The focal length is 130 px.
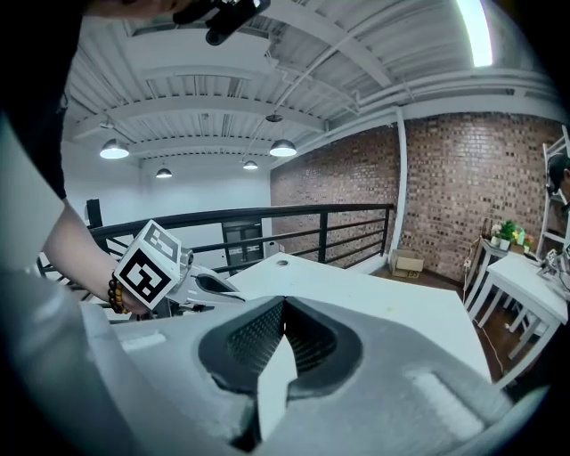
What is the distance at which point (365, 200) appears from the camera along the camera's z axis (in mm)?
2277

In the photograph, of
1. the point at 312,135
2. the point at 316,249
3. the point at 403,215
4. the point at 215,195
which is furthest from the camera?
the point at 215,195

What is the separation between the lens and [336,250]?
3.106 meters

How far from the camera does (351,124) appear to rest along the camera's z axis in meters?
1.998

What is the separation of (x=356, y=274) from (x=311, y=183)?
136.17 inches

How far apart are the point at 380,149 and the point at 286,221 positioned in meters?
3.866

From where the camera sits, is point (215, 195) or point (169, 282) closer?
point (169, 282)

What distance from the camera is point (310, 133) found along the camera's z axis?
318.3 centimetres

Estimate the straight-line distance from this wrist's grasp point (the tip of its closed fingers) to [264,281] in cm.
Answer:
37.8

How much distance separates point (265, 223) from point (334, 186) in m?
4.219

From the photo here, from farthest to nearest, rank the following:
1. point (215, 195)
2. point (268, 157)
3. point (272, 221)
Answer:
point (272, 221) → point (268, 157) → point (215, 195)

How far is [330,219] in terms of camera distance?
10.272 feet

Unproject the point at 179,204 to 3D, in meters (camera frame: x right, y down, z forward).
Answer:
(-4.131, -1.044, 4.199)

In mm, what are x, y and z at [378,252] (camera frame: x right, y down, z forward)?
(1437, 327, 1888)

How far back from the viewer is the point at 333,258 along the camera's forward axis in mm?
1380

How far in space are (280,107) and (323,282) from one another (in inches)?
121.21

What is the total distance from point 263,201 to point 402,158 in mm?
5230

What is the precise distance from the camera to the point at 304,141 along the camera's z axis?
348.4 centimetres

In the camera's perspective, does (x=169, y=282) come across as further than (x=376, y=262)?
No

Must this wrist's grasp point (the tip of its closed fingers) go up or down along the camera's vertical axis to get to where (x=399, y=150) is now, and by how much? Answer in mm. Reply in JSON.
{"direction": "up", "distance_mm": 1332}

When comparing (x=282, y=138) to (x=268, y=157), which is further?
(x=268, y=157)

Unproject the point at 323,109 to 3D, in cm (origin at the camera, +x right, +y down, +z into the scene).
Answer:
(72.5, -254.4, 215.0)

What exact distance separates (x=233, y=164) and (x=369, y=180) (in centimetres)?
489.6

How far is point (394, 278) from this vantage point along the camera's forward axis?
4.947 ft

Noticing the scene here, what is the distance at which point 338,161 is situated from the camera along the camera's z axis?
263.5 cm

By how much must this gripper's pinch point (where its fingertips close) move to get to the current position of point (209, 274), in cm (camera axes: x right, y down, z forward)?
(-13.1, 2.2, 10.2)

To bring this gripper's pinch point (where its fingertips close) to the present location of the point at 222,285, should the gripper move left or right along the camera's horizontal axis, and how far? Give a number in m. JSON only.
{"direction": "left", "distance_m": 0.109}
